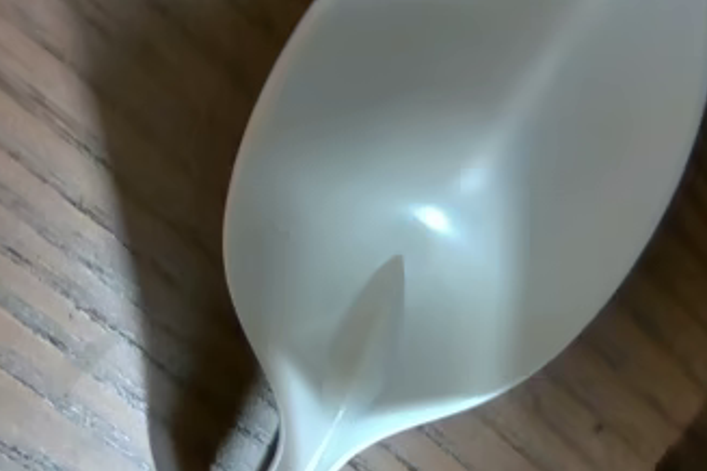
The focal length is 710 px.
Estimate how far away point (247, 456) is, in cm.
9.6
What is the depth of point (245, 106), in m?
0.073
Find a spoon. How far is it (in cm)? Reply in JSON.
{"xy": [474, 122], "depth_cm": 6.8}
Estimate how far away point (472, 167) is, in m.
0.070
